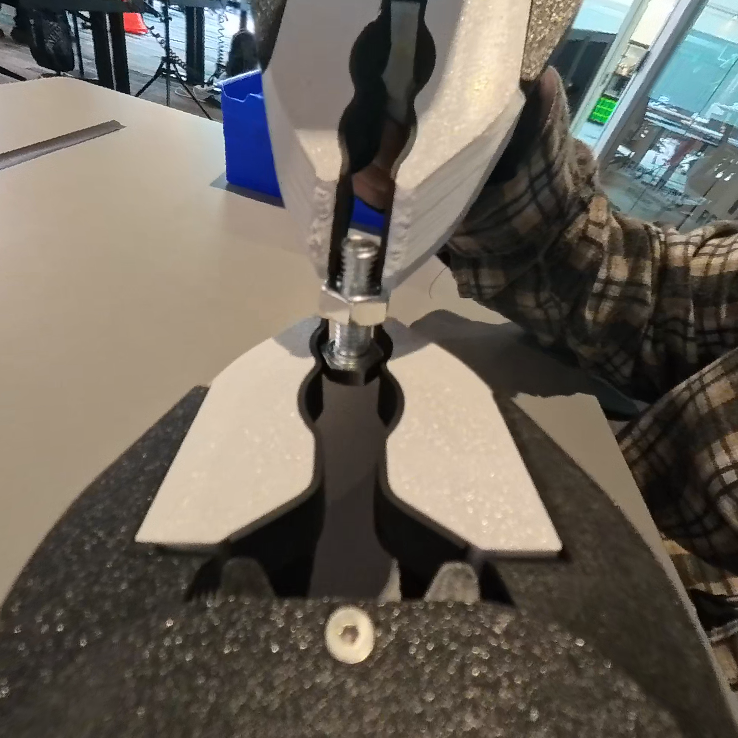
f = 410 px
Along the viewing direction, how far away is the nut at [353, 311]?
Around 3.8in
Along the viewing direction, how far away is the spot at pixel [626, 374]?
Around 12.7in
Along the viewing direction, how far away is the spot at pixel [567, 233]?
Around 10.0in
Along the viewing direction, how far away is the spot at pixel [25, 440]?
Around 7.8in
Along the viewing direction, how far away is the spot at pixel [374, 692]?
Around 1.8in
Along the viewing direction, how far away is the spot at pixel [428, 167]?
Around 3.6in
